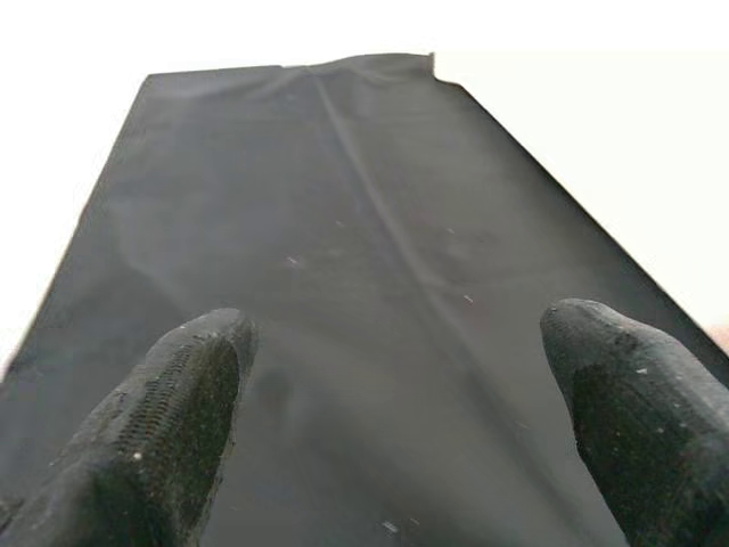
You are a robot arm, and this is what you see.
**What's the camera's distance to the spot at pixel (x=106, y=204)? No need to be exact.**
About 33 cm.

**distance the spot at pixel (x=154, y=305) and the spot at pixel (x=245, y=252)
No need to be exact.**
About 6 cm.

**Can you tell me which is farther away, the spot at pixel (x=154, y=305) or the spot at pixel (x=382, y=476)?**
The spot at pixel (x=154, y=305).

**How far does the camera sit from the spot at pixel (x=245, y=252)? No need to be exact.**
About 29 cm.

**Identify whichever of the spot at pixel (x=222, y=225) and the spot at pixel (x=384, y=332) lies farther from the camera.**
The spot at pixel (x=222, y=225).

